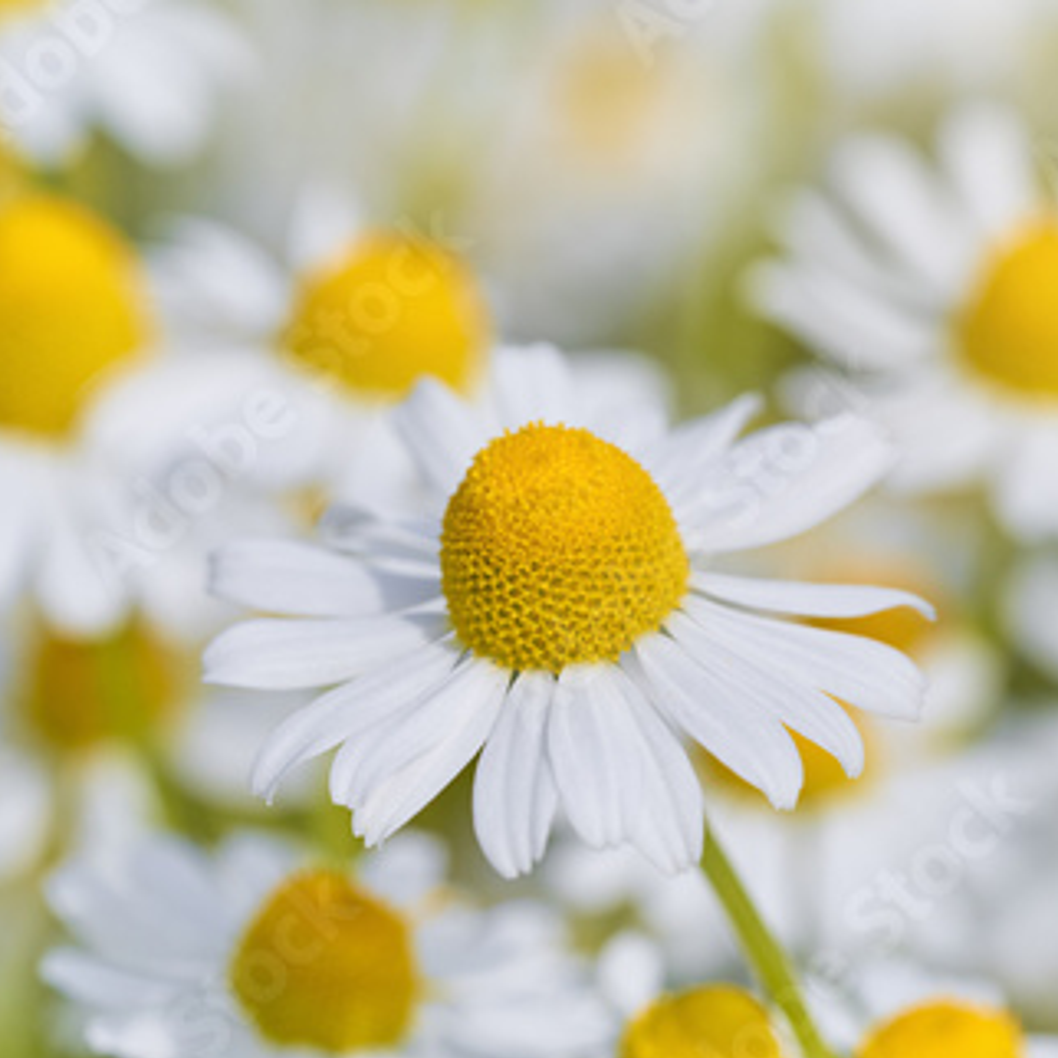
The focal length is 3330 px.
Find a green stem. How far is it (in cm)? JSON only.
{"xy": [773, 967], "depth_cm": 10.3}
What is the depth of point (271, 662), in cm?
10.7
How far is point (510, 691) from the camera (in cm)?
10.6
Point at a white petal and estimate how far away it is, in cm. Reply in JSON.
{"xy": [809, 596], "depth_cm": 11.0}
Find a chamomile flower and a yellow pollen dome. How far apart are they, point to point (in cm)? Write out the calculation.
Chamomile flower: at (566, 619), depth ≈ 10.6 cm
Yellow pollen dome: at (560, 550), depth ≈ 10.6 cm
Difference in the image plane ≈ 0.2 cm
Depth difference = 10.6 - 10.6 = 0.0 cm
Total distance = sqrt(difference in the image plane^2 + depth difference^2) = sqrt(0.2^2 + 0.0^2) = 0.2 cm
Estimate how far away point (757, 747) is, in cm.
10.1
